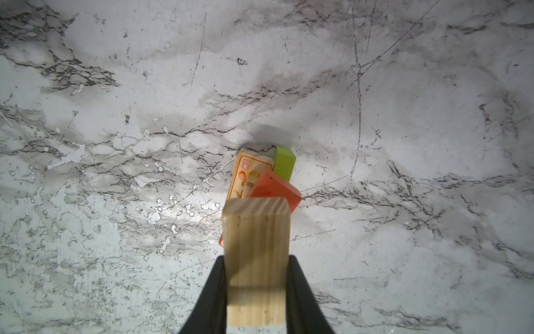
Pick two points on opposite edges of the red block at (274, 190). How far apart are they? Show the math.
Actual span ≈ 3.1 cm
Opposite edges: (256, 181), (298, 203)
Span in the image = √((298 − 256)² + (203 − 181)²) = 47 px
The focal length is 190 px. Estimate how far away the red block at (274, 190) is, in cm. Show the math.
Depth = focal length × actual span ÷ span in the image = 190 × 3.1 ÷ 47 = 12.5 cm
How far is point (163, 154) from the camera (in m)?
0.179
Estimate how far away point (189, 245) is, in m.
0.200
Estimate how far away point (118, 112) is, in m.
0.172
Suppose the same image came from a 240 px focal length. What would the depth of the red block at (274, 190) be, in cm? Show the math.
Depth = focal length × actual span ÷ span in the image = 240 × 3.1 ÷ 47 = 15.8 cm
